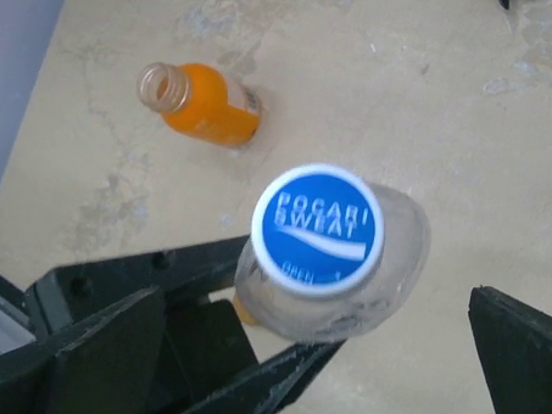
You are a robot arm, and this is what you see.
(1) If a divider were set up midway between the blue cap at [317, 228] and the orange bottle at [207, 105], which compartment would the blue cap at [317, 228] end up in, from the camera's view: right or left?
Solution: right
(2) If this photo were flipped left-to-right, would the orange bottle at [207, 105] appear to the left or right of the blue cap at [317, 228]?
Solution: right
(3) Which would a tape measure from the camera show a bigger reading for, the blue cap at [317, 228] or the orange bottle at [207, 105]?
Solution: the orange bottle
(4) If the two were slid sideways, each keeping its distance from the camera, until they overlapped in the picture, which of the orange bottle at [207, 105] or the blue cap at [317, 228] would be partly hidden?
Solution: the orange bottle
